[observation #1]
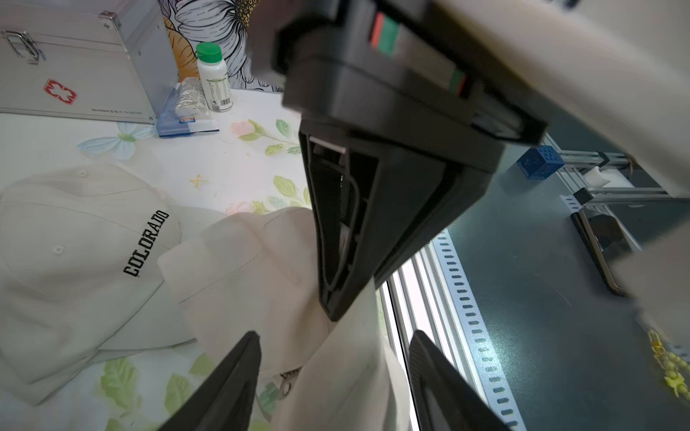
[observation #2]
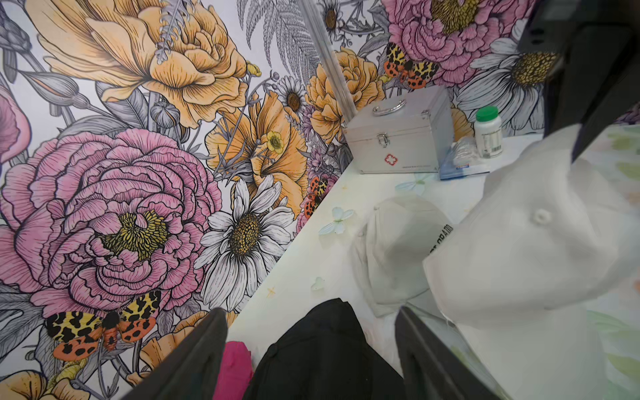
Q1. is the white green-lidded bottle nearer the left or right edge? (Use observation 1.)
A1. left

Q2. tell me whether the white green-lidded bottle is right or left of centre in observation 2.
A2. right

